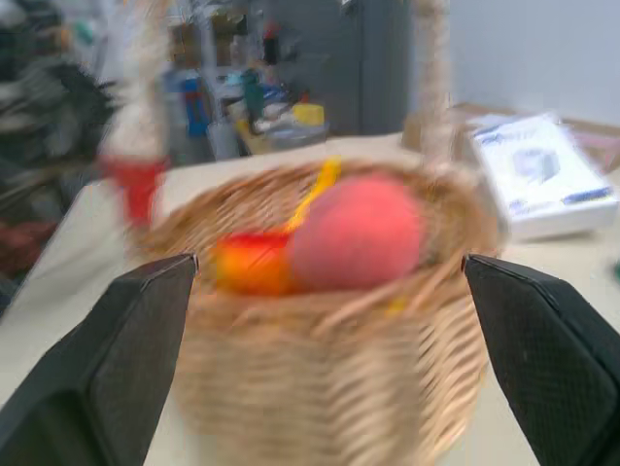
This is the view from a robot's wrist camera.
Input: From where this photo was taken, how far away is the spot at pixel (269, 347)?
Output: 0.134 m.
Input: Is the spot at pixel (430, 279) out past 0.2 m from the camera?
Output: No.
Input: Figure out whether the spot at pixel (547, 342) or the spot at pixel (427, 426) is nearer the camera.
Output: The spot at pixel (547, 342).
Input: Checking: how far is the spot at pixel (361, 410) from my camera right now?
Output: 0.154 m.
Input: Estimate the camera's range to the spot at pixel (535, 377).
Output: 0.071 m.
Input: What depth would a depth sensor at the camera report for the spot at pixel (502, 354)?
Output: 0.083 m.
Input: What is the direct line distance between the spot at pixel (547, 342) and the spot at pixel (430, 279)?
Output: 0.077 m.
